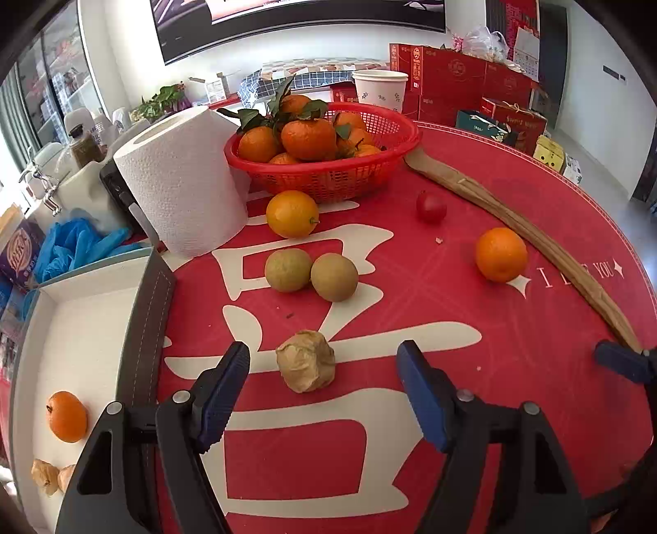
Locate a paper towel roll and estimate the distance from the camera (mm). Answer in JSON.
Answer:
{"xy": [185, 181], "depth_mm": 136}

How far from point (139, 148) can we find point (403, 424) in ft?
0.672

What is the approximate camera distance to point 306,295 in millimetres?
149

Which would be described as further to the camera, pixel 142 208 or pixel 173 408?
pixel 142 208

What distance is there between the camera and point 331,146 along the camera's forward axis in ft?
0.548

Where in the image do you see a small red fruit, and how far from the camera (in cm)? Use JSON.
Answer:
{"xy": [431, 206], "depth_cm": 16.5}

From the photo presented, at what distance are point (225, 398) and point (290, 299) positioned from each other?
77 mm

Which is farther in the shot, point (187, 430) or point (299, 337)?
point (299, 337)

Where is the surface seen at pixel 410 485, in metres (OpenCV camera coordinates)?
(0.040, 0.093, 0.082)

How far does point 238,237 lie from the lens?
0.613 ft

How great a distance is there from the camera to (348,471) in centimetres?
9.0

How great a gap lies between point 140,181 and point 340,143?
16.0 centimetres

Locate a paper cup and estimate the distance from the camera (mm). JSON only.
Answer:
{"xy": [380, 88], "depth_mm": 230}

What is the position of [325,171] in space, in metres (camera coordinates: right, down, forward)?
(0.002, -0.066, 0.143)

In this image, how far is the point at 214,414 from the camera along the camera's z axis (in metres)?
0.070

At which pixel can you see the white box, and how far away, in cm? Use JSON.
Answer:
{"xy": [140, 312], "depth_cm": 12.1}

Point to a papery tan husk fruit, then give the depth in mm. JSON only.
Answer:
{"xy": [306, 367], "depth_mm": 100}

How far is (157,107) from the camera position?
3.660 ft

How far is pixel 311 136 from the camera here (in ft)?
0.511

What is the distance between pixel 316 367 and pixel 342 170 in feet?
0.375

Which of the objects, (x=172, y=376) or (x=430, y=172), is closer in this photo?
(x=172, y=376)

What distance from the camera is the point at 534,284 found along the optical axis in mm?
133

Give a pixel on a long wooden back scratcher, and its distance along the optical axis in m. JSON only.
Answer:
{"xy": [534, 242], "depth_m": 0.150}
